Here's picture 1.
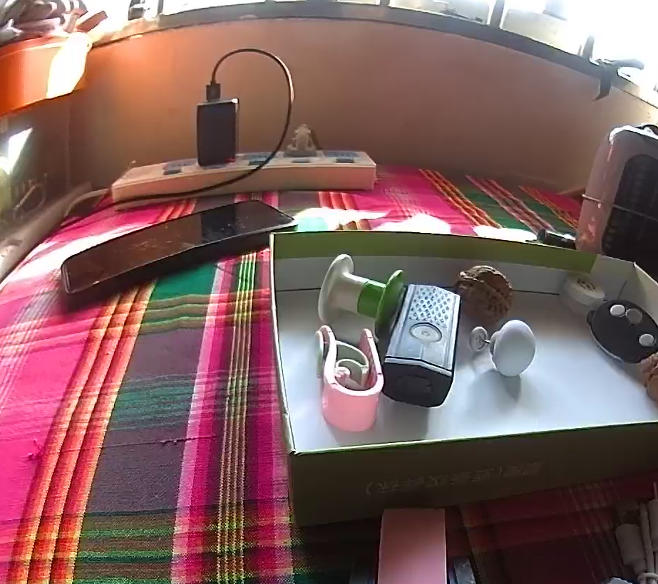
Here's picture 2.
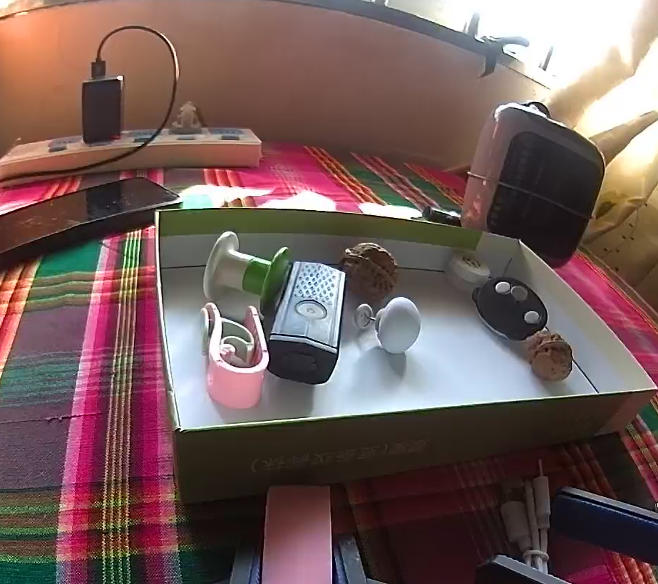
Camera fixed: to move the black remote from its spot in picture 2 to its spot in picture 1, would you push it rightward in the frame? yes
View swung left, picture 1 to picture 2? no
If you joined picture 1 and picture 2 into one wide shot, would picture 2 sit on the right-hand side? yes
